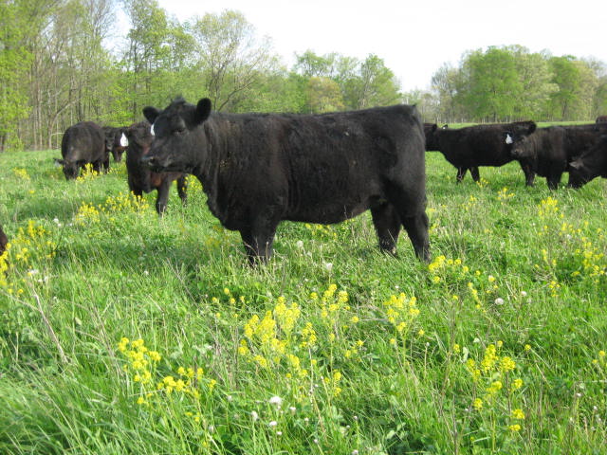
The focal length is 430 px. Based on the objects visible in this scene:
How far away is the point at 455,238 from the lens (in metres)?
5.61

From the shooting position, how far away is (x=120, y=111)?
40594mm

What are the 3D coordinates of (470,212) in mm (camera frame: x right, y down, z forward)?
(2826, -248, 7246)

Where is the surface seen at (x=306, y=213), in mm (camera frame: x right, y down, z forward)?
(40, -166, 5188)

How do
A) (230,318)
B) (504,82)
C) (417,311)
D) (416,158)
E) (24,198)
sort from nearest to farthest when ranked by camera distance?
(417,311)
(230,318)
(416,158)
(24,198)
(504,82)

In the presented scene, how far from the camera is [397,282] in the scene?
4.28m

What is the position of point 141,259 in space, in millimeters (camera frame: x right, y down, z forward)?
(-1946, 382, 5164)

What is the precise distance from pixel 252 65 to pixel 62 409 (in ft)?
155

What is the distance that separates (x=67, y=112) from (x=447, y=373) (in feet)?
175

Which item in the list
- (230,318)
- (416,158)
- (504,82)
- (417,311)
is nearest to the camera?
(417,311)

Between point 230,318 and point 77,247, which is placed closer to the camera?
point 230,318

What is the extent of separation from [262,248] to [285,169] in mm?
977

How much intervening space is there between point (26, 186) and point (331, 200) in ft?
34.8

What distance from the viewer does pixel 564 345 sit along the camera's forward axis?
9.89 feet

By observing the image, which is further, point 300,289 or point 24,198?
point 24,198

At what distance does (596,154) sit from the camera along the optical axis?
29.8 feet

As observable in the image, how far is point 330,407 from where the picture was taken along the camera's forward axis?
2.19 meters

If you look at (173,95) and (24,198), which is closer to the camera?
(24,198)

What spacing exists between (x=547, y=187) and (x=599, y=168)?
2265 mm

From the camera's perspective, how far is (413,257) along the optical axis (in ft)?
17.4

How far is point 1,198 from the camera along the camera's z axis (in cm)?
1002

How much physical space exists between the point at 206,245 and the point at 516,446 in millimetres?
4205

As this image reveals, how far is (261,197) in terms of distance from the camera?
4.88 metres
